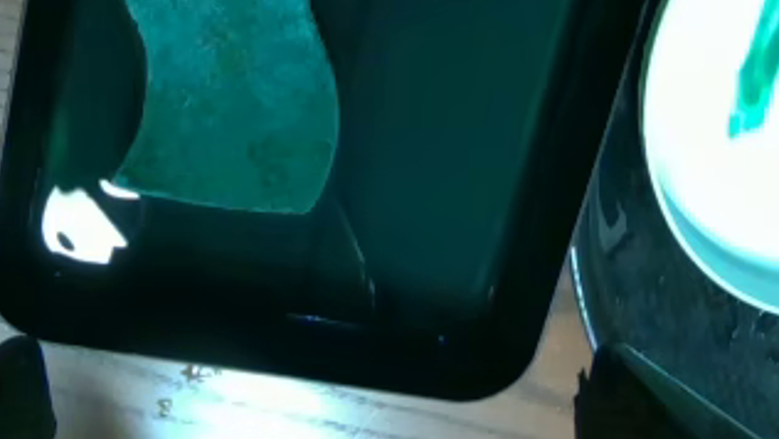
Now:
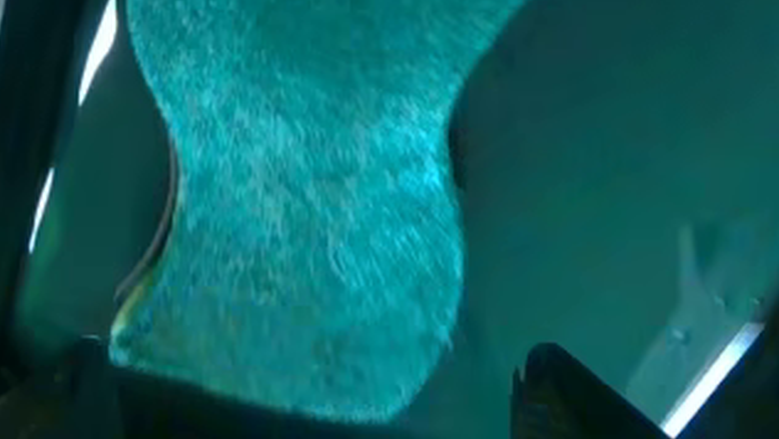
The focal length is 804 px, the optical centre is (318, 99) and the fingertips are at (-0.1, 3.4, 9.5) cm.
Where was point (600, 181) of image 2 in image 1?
[419, 38]
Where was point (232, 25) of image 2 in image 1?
out of view
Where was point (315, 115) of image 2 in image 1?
out of view
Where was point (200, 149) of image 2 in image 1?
[159, 31]
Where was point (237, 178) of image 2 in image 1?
[185, 42]
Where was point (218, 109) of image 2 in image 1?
out of view
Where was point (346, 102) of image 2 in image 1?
out of view
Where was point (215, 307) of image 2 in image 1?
[179, 137]
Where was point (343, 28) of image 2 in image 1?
out of view
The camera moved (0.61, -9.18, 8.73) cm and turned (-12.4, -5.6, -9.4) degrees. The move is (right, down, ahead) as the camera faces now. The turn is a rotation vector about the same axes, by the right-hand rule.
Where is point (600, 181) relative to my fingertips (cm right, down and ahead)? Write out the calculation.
In image 1: (419, 38)
Lens distortion: small
Without the rotation = (419, 38) rotated by (12.4, 5.6, 9.4) degrees = (530, -120)
Disparity in y = -120 - 181 = -301 px
Pixels from centre = -120 - 99 = -219 px
Depth = (focal length * move down - pixels from centre * move ahead) / disparity = (804 * (-9.18) - (-219) * 8.73) / (-301) = (-7380.72 - (-1911.87)) / (-301) = -5468.85 / (-301) = 18.2 cm
Right of the camera = (x - centre x) * depth / focal length = (600 - 318) * 18.2 / 804 = 6.4 cm
Down from the camera = (y - centre y) * depth / focal length = (181 - 99) * 18.2 / 804 = 1.9 cm
Offset = (right, down, depth) - fingertips = (6.4, 1.9, 18.2) - (-0.1, 3.4, 9.5) = (6.5, -1.5, 8.7) cm
Between the fingers? no
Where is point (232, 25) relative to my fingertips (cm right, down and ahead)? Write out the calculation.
In image 1: out of view, so can't triangulate
Estimated depth ≈ 14.2 cm
Right of the camera = (x - centre x) * depth / focal length = (232 - 318) * 14.2 / 804 = -1.5 cm
Down from the camera = (y - centre y) * depth / focal length = (25 - 99) * 14.2 / 804 = -1.3 cm
Offset = (right, down, depth) - fingertips = (-1.5, -1.3, 14.2) - (-0.1, 3.4, 9.5) = (-1.4, -4.7, 4.7) cm
Between the fingers? no
